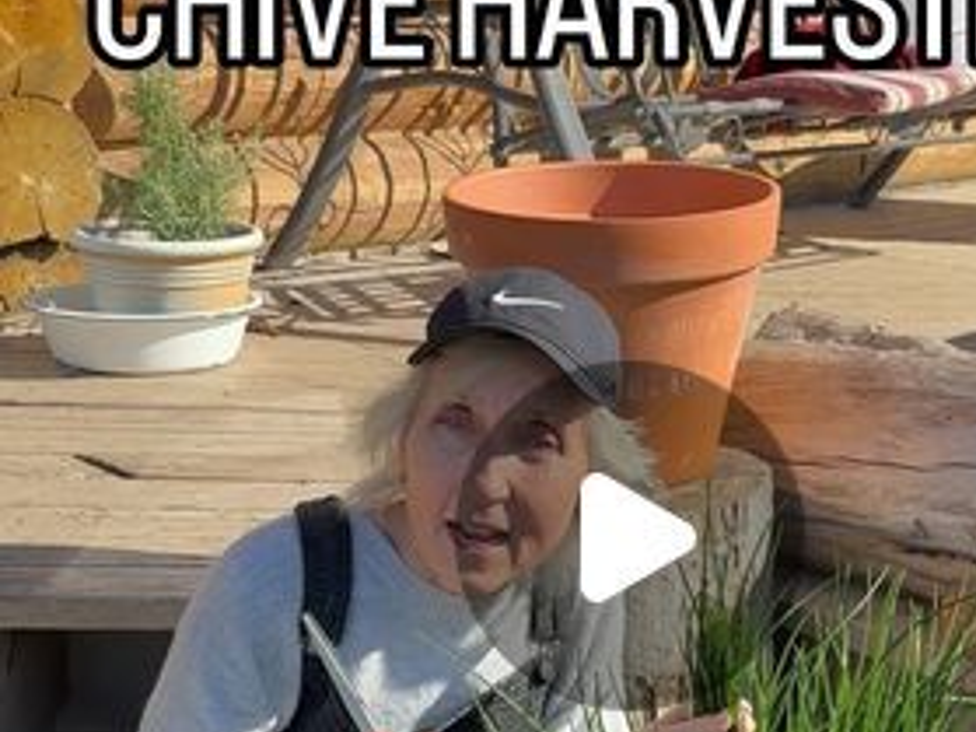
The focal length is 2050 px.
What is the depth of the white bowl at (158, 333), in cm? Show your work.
Edge pixels: (38, 330), (243, 343)
Real size ≈ 30.8 cm
Apparent size = √((243 - 38)² + (343 - 330)²) = 205 px
Distance = focal length × real size / apparent size = 2050 × 30.8 / 205 = 308.0 cm
